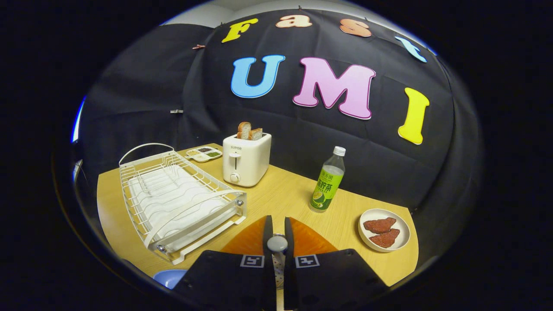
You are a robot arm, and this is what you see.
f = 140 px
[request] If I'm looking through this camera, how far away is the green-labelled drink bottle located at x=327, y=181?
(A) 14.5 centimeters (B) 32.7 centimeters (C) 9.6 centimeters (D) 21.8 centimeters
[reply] B
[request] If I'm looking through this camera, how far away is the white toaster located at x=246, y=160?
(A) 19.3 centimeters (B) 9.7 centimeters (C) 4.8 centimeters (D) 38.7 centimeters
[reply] D
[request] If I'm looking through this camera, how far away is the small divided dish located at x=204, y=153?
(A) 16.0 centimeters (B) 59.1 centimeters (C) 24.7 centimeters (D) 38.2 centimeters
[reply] B
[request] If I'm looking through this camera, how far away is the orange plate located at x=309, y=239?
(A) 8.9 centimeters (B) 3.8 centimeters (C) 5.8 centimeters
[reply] A
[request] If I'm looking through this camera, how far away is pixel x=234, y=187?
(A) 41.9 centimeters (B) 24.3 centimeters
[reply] A
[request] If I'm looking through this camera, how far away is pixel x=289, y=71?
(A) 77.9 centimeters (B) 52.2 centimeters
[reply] B
